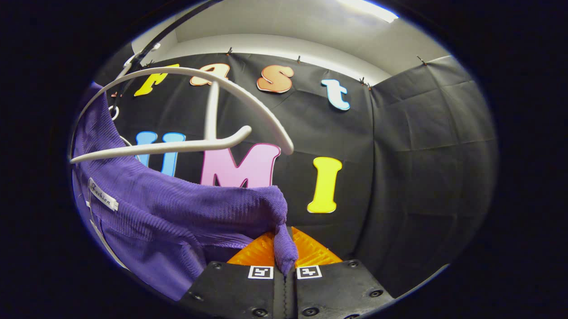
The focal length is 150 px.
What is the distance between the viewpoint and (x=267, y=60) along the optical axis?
72.3 centimetres

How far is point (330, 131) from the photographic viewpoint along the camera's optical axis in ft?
2.351

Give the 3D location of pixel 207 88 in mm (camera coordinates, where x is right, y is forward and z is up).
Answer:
(-395, 593, 422)

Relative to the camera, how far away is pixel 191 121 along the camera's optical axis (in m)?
0.548

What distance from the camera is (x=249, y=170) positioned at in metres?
0.575

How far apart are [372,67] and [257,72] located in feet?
6.410

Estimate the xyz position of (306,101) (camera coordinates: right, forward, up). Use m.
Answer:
(0.119, 0.716, 0.353)

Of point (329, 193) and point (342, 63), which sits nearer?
point (329, 193)

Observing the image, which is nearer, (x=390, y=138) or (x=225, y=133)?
(x=225, y=133)

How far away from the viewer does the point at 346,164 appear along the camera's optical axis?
0.707 metres

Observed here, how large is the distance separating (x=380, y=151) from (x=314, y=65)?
81.5cm

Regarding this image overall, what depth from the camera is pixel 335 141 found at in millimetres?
715

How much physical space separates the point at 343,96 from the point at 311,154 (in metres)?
0.528

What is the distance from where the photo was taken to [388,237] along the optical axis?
53.5cm

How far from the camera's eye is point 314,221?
60.6 cm

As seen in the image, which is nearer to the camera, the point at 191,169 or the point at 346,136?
the point at 191,169

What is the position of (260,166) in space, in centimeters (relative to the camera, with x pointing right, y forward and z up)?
(-9.5, 59.1, -3.5)

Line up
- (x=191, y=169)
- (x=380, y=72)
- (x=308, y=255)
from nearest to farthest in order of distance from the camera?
(x=308, y=255), (x=191, y=169), (x=380, y=72)

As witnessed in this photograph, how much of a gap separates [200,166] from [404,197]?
101.0cm

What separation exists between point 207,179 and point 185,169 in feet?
0.375

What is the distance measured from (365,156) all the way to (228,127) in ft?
2.470

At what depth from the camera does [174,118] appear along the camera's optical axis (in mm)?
524

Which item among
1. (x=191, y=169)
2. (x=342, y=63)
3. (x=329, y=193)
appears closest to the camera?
(x=191, y=169)
